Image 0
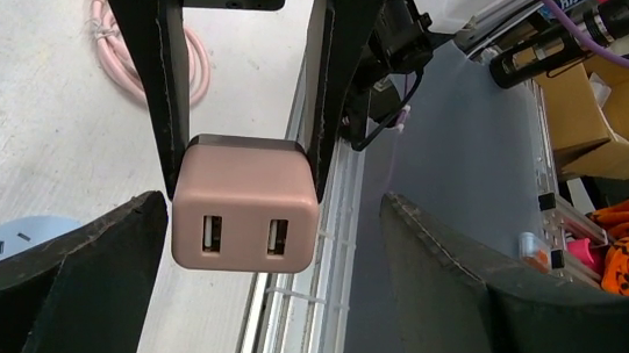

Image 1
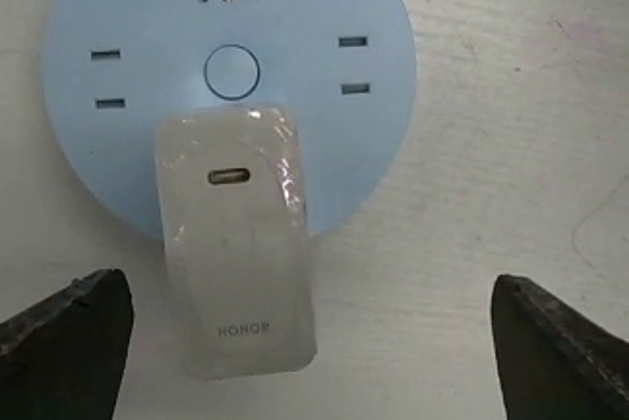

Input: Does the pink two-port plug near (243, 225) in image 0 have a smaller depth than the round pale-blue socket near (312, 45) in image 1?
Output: Yes
